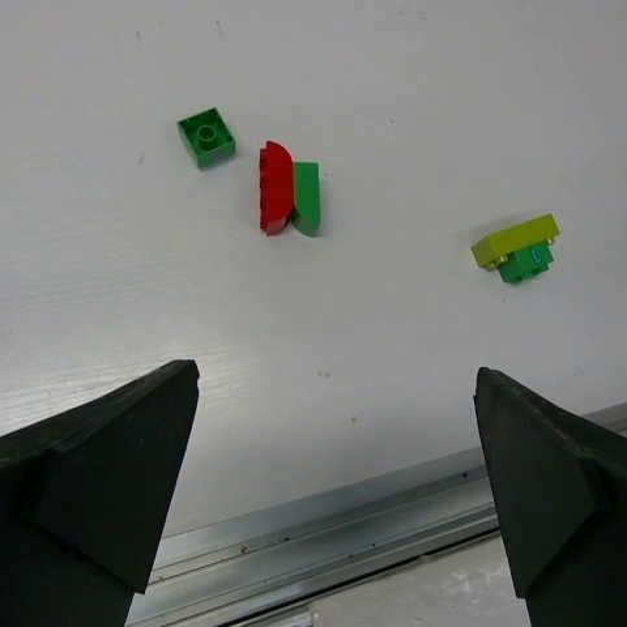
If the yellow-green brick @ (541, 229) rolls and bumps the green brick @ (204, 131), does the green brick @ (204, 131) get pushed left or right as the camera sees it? left
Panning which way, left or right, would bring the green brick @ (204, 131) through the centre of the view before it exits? left
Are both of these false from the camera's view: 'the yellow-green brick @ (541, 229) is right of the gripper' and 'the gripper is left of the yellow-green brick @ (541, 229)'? no
